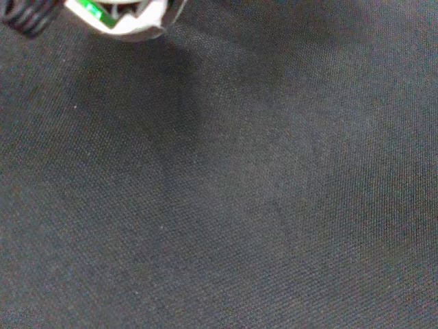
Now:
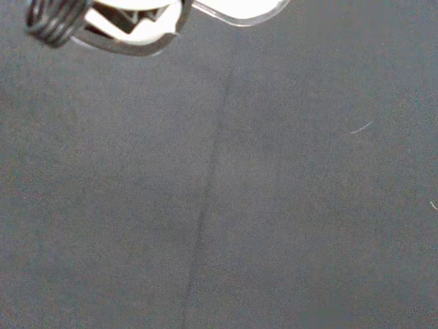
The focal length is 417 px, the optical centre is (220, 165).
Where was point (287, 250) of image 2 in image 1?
out of view
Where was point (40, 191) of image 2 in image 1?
[265, 128]
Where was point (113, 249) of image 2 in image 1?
[419, 240]
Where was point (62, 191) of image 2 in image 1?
[302, 128]
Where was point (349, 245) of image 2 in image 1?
out of view
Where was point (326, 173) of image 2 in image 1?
out of view
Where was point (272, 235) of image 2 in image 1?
out of view
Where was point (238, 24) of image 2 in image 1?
out of view
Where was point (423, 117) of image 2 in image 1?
out of view
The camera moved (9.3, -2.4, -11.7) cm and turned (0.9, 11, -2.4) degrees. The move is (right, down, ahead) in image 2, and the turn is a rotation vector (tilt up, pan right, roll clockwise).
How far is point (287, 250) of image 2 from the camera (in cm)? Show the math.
Match in image 1: out of view, so can't triangulate
Depth ≈ 28.7 cm
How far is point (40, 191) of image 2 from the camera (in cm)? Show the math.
Match in image 1: (265, 128)
Lens distortion: small
Without the rotation = (265, 128) rotated by (-0.9, -11, 2.4) degrees = (186, 135)
Parallax in x = 186 - 40 = 146 px
Pixels from centre = 186 - 220 = -34 px
Depth = (focal length * move right - pixels from centre * move ahead) / parallax = (417 * 9.3 - (-34) * (-11.7)) / 146 = (3878.1 - 397.8) / 146 = 3480.3 / 146 = 23.8 cm
